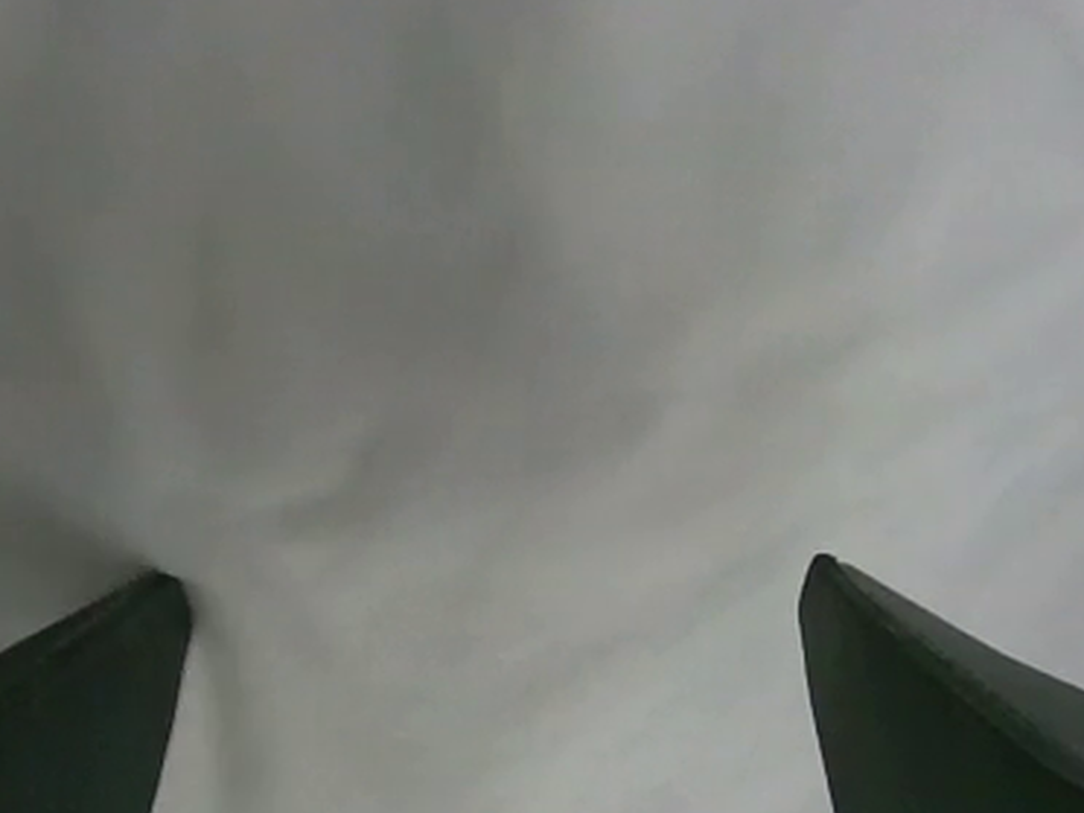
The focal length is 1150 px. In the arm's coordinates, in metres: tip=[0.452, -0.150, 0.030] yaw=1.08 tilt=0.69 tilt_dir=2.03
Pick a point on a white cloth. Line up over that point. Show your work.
White cloth: at (467, 208)
Where the gripper would land: (422, 540)
Offset right in the image ≈ 0.007 m
Offset up in the image ≈ 0.048 m
Image right, in the arm's axes = (cos(yaw), sin(yaw)) = (cos(1.08), sin(1.08)) = (0.471, 0.882)
Image up, in the arm's axes = (-sin(yaw), cos(yaw)) = (-0.882, 0.471)
Move = offset right · image right + offset up · image up = 0.007 · (0.471, 0.882) + 0.048 · (-0.882, 0.471) = (-0.039, 0.029) m
Target = tip + move = (0.452, -0.150) + (-0.039, 0.029) = (0.413, -0.121) m
Distance to move = √((-0.039)² + 0.029²) = 0.049 m
Lined up before the move (within 0.02 m)? 0.049 ≥ 0.02, so no
